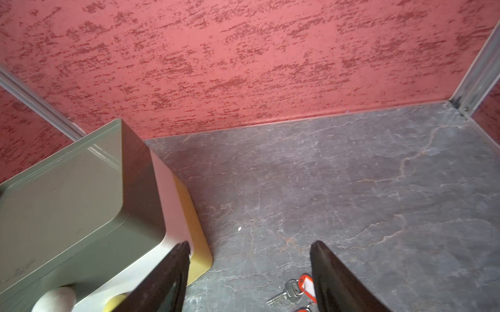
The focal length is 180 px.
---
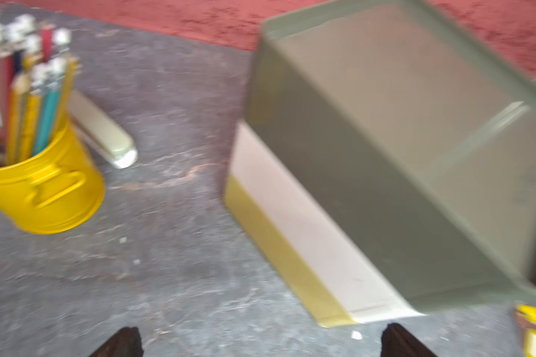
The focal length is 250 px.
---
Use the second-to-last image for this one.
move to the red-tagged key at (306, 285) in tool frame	Right 0.088 m, then down 0.196 m, then forward 0.090 m
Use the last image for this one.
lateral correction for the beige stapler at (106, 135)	Left
